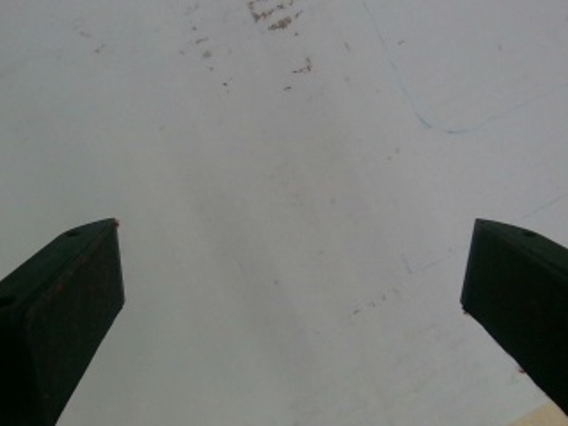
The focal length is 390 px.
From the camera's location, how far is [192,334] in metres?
0.239

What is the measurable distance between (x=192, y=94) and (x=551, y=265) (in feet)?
0.722

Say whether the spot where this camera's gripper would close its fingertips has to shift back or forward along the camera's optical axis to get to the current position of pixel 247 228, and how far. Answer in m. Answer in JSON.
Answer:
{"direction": "forward", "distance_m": 0.136}

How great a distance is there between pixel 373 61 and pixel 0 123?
0.244 metres

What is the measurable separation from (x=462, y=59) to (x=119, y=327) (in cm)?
29.4

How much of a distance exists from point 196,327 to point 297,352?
67 mm

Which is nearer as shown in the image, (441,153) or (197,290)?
(197,290)

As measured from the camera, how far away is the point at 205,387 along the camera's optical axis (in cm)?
23.9

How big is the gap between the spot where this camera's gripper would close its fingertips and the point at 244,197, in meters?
0.139

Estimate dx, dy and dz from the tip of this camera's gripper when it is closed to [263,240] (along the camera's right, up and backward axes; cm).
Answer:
(-1.4, -1.1, -13.7)

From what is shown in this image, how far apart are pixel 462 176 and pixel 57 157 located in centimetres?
26.9

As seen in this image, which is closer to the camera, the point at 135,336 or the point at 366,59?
the point at 135,336

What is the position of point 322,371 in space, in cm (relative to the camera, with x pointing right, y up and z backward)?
(2.4, -10.3, -25.3)

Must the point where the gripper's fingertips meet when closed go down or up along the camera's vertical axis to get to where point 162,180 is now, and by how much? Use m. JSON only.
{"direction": "up", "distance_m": 0.027}

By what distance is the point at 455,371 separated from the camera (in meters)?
0.270

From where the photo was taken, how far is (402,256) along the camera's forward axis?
0.876 feet

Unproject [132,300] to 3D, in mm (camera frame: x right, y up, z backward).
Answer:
(-95, -55, -234)

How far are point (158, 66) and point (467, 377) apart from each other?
0.960 ft

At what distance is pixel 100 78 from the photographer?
0.235 meters

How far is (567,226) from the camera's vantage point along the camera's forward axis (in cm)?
29.2

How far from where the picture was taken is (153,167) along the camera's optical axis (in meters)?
0.239

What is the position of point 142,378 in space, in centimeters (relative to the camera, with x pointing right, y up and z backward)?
(-8.8, -10.3, -23.3)

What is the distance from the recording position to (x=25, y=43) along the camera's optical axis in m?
0.227

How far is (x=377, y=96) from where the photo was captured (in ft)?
0.881

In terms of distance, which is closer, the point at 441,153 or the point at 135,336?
the point at 135,336
